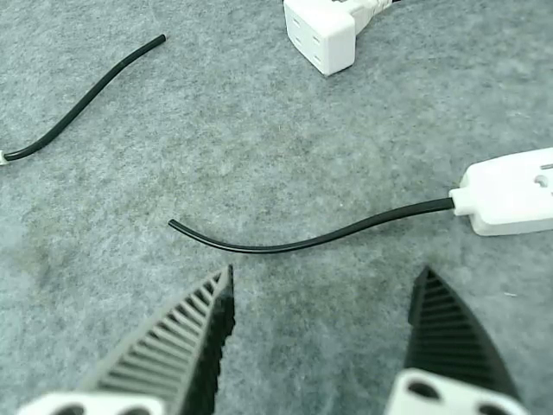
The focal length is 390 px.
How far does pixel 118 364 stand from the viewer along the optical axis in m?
0.082

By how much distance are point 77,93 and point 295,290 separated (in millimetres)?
194

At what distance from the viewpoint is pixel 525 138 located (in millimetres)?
181

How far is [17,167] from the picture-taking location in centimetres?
23.2

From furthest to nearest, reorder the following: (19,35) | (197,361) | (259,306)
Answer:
(19,35)
(259,306)
(197,361)

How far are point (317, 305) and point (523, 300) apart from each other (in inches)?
3.10

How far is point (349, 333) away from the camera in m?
0.157

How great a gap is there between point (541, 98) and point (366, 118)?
0.083 m

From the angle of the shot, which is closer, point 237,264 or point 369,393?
point 369,393

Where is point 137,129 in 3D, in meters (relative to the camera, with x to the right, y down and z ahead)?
(-0.080, -0.046, 0.229)

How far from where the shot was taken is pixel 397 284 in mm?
162

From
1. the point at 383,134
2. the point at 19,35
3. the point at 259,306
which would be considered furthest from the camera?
the point at 19,35

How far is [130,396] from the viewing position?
0.073 meters

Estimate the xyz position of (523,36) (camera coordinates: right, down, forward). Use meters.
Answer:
(0.133, -0.092, 0.208)

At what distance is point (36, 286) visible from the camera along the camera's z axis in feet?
0.631

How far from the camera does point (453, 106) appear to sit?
0.196m

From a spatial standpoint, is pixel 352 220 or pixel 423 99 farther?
pixel 423 99

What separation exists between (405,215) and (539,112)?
8.9 cm

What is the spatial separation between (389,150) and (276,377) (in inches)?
4.57

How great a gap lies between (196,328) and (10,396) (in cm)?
13.4

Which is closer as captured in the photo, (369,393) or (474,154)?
(369,393)

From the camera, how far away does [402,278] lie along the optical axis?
6.40 inches

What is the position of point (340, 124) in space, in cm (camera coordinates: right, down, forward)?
(3.5, -4.4, 20.4)
